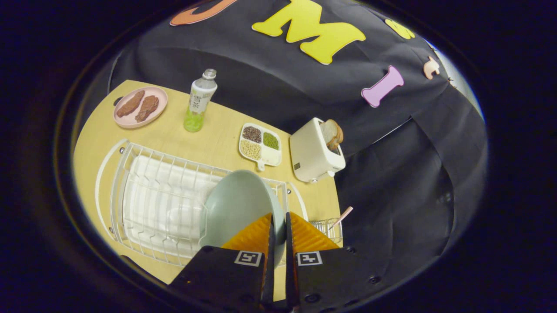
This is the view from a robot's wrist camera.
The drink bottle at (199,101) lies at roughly 263 millimetres from the camera.
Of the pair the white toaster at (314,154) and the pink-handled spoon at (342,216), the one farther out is the white toaster.
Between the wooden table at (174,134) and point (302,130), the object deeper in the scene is point (302,130).
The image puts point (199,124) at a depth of 352 millimetres.
